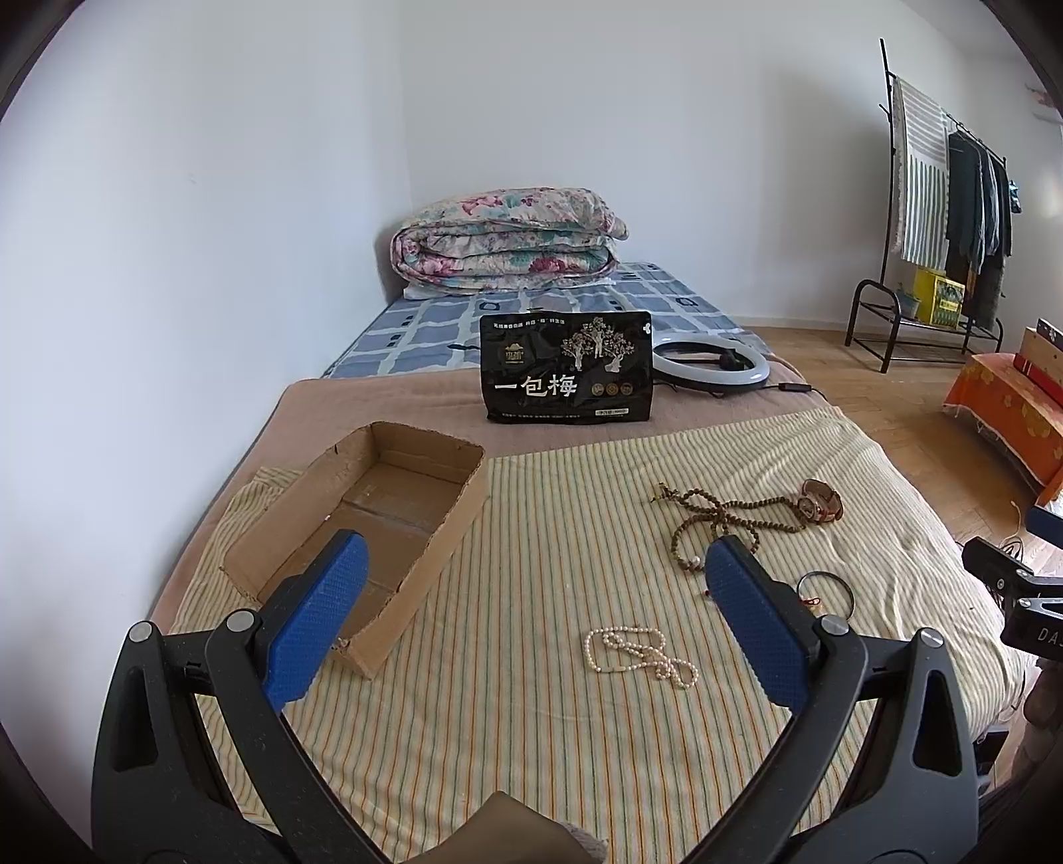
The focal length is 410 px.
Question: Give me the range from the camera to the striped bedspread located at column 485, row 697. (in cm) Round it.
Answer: about 26 cm

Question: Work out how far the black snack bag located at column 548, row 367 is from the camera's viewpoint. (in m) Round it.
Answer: about 0.56 m

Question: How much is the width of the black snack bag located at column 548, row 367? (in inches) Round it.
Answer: about 6 in

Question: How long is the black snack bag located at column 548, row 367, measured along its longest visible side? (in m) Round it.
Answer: about 0.23 m

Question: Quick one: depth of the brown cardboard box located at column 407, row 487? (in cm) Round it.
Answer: about 46 cm

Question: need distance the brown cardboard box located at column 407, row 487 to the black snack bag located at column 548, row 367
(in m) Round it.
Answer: about 0.25 m

